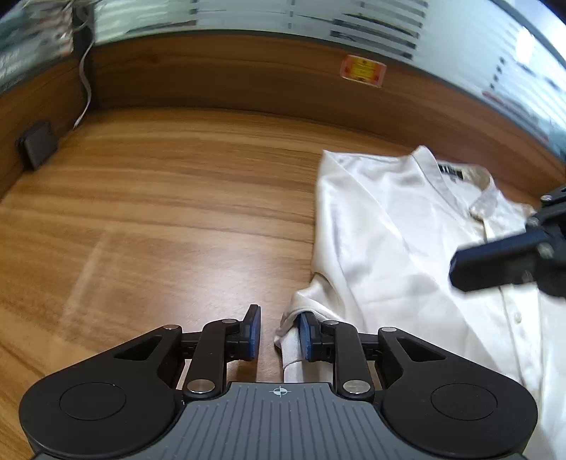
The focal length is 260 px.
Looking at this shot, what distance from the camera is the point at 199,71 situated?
0.323 metres

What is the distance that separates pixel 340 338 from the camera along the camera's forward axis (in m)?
0.088

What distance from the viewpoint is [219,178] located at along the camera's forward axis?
0.797 feet

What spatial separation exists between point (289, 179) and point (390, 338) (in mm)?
203

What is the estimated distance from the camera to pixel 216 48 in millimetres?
295

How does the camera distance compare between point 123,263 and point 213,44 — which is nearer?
point 123,263

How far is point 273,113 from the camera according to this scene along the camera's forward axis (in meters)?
0.370

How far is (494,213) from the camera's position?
11.44 inches

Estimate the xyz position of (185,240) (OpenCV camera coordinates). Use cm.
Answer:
(-7.3, -0.1, 19.1)

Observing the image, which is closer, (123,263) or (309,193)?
(123,263)

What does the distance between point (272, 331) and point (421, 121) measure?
0.388m

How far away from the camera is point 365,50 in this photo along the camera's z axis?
0.925ft

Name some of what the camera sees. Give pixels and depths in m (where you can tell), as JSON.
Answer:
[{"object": "wooden back panel", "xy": [248, 81], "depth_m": 0.334}, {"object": "orange sticker", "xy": [363, 71], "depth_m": 0.303}, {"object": "black box", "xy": [37, 143]}, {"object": "hanging white cable", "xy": [89, 91]}, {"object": "white collared shirt", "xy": [396, 226], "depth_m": 0.232}, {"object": "wooden table", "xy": [159, 212], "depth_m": 0.204}]

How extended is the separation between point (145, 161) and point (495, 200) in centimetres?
47.2

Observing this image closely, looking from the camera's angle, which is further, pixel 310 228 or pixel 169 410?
pixel 310 228

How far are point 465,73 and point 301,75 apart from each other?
0.879ft

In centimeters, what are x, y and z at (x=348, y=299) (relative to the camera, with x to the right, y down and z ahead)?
(4.1, 3.6, 15.6)

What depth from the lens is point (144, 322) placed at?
14.5 centimetres
